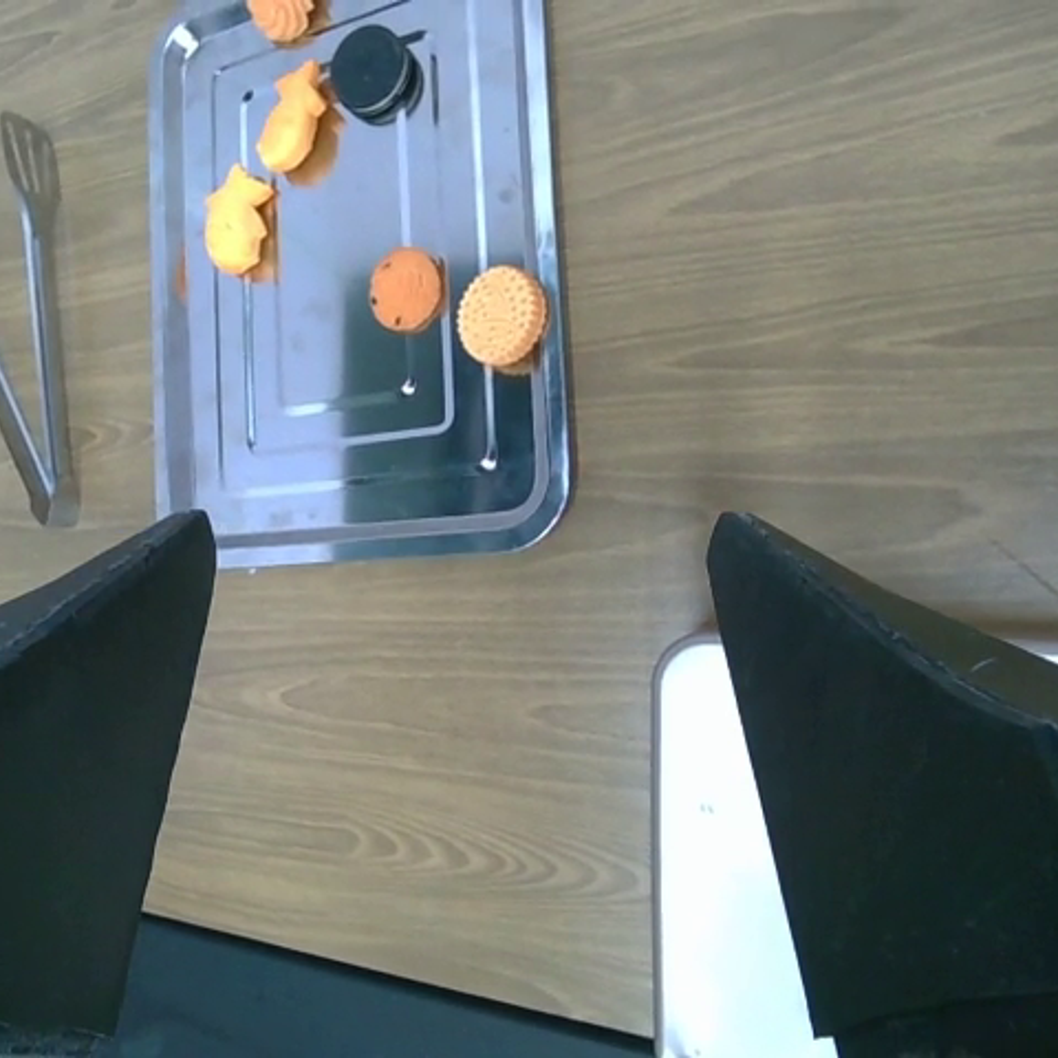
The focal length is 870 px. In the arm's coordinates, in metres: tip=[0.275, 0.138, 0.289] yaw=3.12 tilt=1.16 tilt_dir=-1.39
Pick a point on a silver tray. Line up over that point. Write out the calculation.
Silver tray: pixel (336, 439)
Spot straight below the gripper: (698, 687)
Offset right in the image ≈ -0.201 m
Offset up in the image ≈ 0.148 m
Image right, in the arm's axes = (cos(yaw), sin(yaw)) = (cos(3.12), sin(3.12)) = (-1.000, 0.022)
Image up, in the arm's axes = (-sin(yaw), cos(yaw)) = (-0.022, -1.000)
Move = offset right × image right + offset up × image up = -0.201 × (-1.000, 0.022) + 0.148 × (-0.022, -1.000) = (0.198, -0.152) m
New position = tip + move = (0.275, 0.138) + (0.198, -0.152) = (0.473, -0.014) m
Distance to move = √(0.198² + (-0.152)²) = 0.250 m
Lined up to begin with (within 0.02 m)? 0.250 ≥ 0.02, so no
